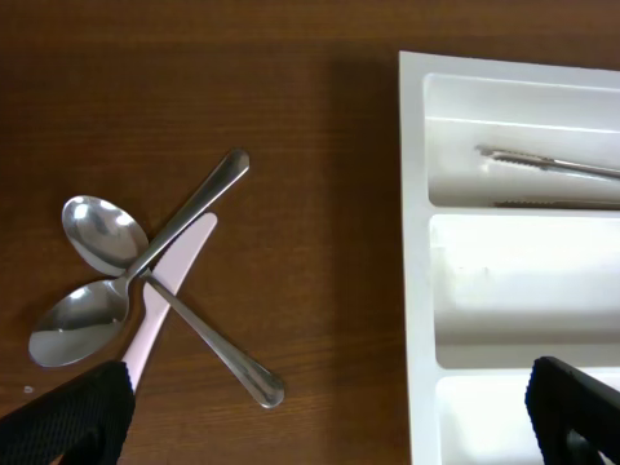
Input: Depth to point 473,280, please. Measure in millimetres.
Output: 311 mm
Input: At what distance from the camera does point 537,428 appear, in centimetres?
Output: 9.0 cm
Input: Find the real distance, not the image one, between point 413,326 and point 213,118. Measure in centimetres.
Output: 21.4 cm
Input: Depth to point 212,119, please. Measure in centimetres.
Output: 32.9 cm
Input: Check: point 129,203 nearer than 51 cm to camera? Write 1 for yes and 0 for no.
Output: 1
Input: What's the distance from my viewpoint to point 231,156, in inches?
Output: 12.7 in
